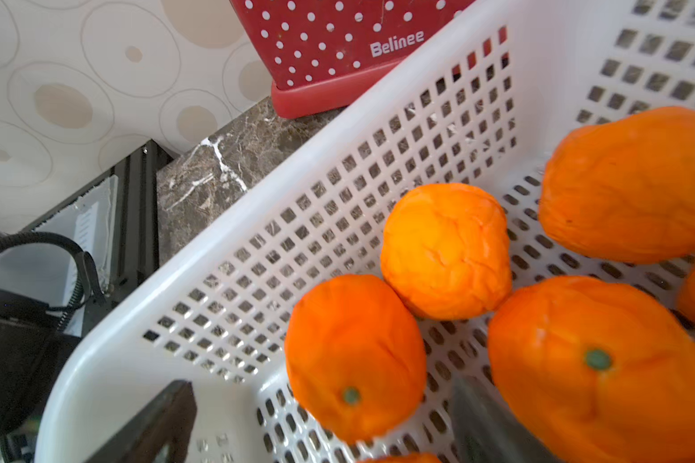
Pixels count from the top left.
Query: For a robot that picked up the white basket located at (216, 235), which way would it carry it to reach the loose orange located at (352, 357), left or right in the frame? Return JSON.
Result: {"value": "right"}
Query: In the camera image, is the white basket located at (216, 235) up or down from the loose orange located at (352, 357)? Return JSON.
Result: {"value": "up"}
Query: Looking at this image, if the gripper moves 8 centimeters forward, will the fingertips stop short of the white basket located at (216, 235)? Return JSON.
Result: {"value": false}
